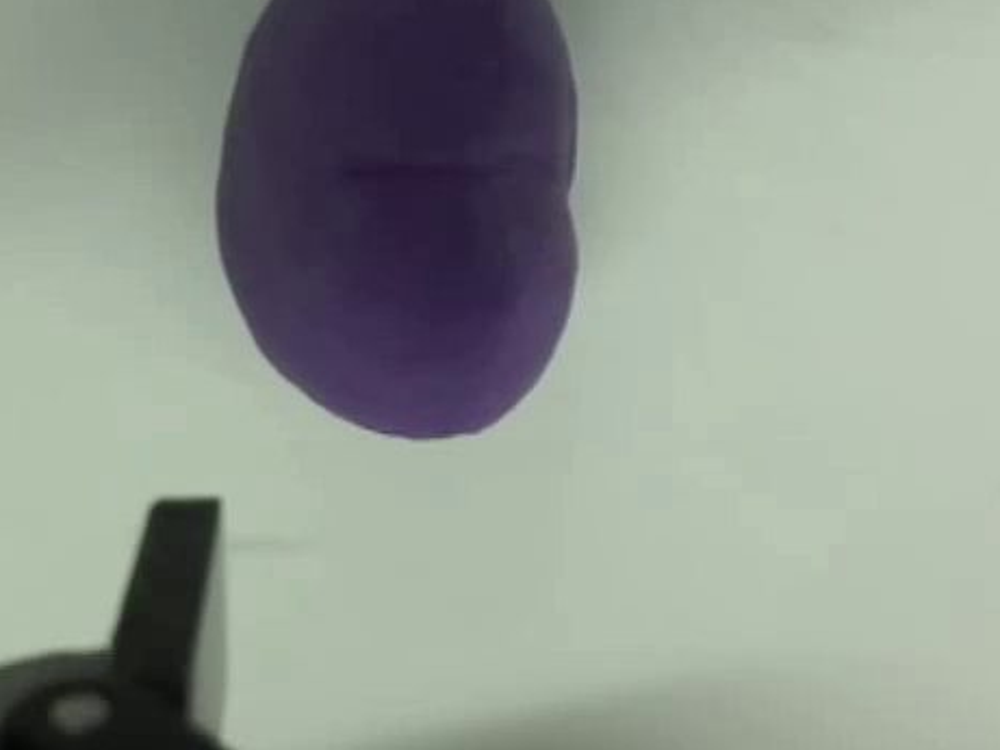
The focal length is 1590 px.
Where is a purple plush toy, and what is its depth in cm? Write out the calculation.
Pixel: (398, 165)
Edges: (222, 173), (571, 173)
Size in the image = 571 − 222 = 349 px
Actual size ≈ 5.6 cm
Depth = focal length × actual size / size in the image = 1590 × 5.6 / 349 = 25.5 cm
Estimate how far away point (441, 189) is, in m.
0.24
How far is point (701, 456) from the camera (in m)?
0.32
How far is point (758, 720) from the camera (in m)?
0.34
